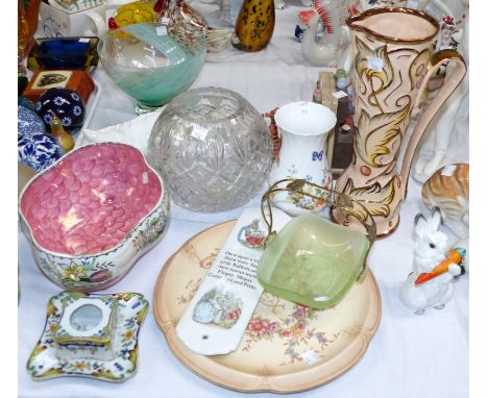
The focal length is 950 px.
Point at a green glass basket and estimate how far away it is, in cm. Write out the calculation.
Location: (315, 251)
Edges: (277, 296), (356, 201)
Span in pixels = √((356 - 277)² + (296 - 201)²) = 124 px
Physical span ≈ 15.6 cm
Depth = focal length × physical span / span in pixels = 950 × 15.6 / 124 = 119.5 cm
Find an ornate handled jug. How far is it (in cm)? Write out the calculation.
Location: (390, 105)
Edges: (377, 234), (407, 9)
Span in pixels = √((407 - 377)² + (234 - 9)²) = 227 px
Physical span ≈ 28.1 cm
Depth = focal length × physical span / span in pixels = 950 × 28.1 / 227 = 117.6 cm
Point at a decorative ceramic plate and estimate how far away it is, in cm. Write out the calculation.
Location: (270, 327)
Edges: (155, 296), (364, 352)
Span in pixels = √((364 - 155)² + (352 - 296)²) = 216 px
Physical span ≈ 25.7 cm
Depth = focal length × physical span / span in pixels = 950 × 25.7 / 216 = 113.0 cm
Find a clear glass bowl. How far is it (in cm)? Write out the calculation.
Location: (211, 149)
Edges: (186, 92), (236, 206)
Span in pixels = √((236 - 186)² + (206 - 92)²) = 124 px
Physical span ≈ 16.9 cm
Depth = focal length × physical span / span in pixels = 950 × 16.9 / 124 = 129.5 cm
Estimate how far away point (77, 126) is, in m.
1.462
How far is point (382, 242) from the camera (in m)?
1.278
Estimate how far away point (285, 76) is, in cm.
163.2
